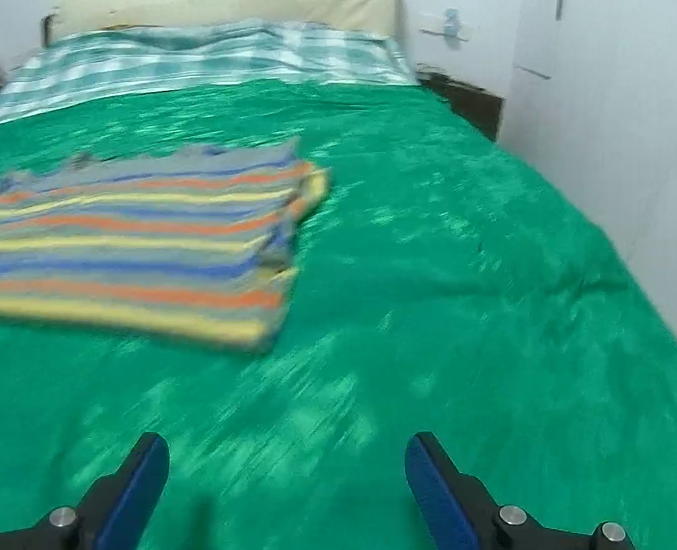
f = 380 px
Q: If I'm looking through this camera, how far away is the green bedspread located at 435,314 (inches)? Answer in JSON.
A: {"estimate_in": 9}
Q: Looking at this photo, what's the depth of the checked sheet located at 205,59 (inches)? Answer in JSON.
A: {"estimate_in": 46}
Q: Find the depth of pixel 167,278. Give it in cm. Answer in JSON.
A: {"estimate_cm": 23}
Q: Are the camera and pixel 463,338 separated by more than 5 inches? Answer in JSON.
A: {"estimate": true}
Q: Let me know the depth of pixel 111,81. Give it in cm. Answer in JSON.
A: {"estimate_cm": 109}
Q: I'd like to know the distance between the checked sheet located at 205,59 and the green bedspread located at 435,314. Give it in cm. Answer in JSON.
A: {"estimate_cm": 134}
